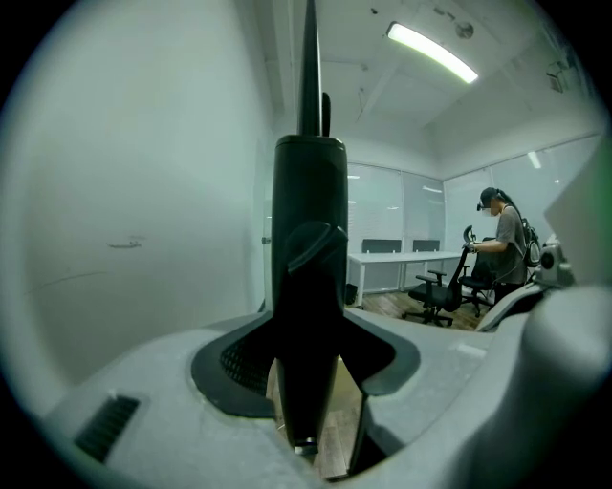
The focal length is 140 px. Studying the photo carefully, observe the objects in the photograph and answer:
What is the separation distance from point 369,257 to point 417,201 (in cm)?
170.2

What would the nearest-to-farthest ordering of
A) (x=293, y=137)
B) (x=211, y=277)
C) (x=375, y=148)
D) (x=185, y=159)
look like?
1. (x=293, y=137)
2. (x=185, y=159)
3. (x=211, y=277)
4. (x=375, y=148)

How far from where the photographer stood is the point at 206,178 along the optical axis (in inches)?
26.19

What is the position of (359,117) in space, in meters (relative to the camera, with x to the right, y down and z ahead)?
(1.088, -2.615, 2.353)

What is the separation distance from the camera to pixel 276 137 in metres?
2.325

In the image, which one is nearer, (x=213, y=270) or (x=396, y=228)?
(x=213, y=270)

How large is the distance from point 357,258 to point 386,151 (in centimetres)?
227.7

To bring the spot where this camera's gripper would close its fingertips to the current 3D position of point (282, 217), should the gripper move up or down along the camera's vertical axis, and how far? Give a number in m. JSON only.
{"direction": "up", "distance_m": 0.068}

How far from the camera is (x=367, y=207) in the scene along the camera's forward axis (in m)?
2.454

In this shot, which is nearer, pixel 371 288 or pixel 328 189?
pixel 328 189

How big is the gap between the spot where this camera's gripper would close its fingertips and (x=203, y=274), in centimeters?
82.9

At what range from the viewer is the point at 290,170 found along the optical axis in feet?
0.243

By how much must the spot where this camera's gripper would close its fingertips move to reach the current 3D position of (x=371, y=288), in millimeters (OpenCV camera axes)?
(1156, 778, 2297)

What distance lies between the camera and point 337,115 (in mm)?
2354

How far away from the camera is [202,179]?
63.2cm

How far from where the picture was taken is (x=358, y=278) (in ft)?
6.899

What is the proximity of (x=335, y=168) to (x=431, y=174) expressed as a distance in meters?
3.969

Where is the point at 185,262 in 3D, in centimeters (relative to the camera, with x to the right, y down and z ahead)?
(-56.4, 9.0, 55.1)

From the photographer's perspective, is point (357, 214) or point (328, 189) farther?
point (357, 214)

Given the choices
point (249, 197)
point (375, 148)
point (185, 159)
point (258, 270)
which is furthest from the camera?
point (375, 148)

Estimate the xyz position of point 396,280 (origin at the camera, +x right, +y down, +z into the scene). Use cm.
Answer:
(168.4, 70.7, 242.1)

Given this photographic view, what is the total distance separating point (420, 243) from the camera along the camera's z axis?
2.507 m

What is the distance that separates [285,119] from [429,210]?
138.10 inches

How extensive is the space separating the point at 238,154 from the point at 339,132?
230.6 cm

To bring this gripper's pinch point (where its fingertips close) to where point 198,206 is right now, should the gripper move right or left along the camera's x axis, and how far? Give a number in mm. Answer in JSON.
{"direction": "left", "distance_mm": 569}

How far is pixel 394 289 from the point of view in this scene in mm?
2432

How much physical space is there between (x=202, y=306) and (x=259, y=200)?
1407 millimetres
